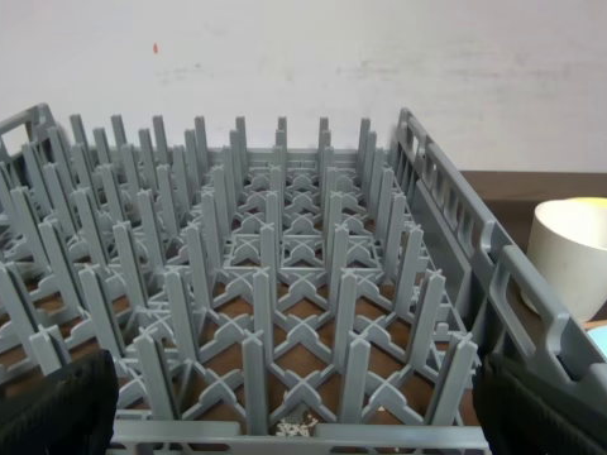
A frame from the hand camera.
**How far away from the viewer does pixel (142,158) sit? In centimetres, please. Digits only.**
58.0

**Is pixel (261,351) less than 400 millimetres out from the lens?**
yes

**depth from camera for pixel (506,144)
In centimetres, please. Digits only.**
59.6

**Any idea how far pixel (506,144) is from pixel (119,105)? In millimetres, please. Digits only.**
555

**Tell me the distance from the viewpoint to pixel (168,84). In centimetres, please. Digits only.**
55.6

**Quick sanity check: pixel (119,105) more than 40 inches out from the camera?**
no

